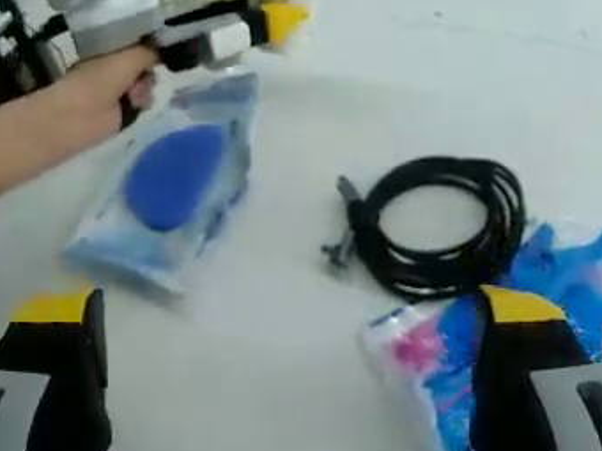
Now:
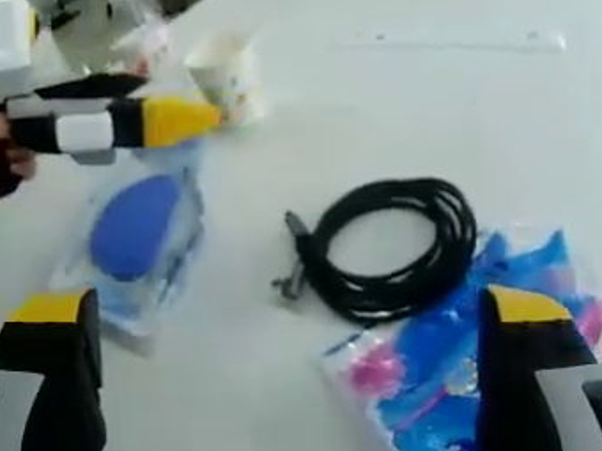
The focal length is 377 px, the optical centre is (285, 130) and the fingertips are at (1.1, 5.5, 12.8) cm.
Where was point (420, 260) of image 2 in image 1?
[470, 242]
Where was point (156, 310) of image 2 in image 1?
[193, 265]
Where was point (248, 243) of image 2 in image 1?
[296, 204]
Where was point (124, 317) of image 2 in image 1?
[157, 269]
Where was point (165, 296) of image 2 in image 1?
[203, 251]
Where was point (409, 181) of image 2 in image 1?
[465, 160]
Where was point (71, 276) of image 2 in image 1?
[102, 222]
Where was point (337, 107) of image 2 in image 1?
[393, 78]
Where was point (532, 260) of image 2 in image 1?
[577, 256]
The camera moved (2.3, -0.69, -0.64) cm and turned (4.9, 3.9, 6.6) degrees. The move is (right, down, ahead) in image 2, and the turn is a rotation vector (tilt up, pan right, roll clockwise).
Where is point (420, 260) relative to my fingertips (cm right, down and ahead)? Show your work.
In image 1: (470, 242)
Lens distortion: too large to triangulate
Depth by eye ≈ 19.7 cm
Right of the camera ≈ 7.7 cm
Down from the camera ≈ 7.5 cm
From the fingertips = (right, down, depth) − fingertips = (7.7, 7.5, 19.7) − (1.1, 5.5, 12.8) = (6.6, 2.0, 6.9) cm
Is that point where the fingertips would close? no
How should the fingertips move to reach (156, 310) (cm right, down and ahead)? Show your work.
In image 1: (193, 265)
Lens distortion: too large to triangulate
Depth by eye ≈ 21.5 cm
Right of the camera ≈ -8.4 cm
Down from the camera ≈ 11.8 cm
From the fingertips = (right, down, depth) − fingertips = (-8.4, 11.8, 21.5) − (1.1, 5.5, 12.8) = (-9.5, 6.3, 8.7) cm
Is that point where the fingertips would close? no
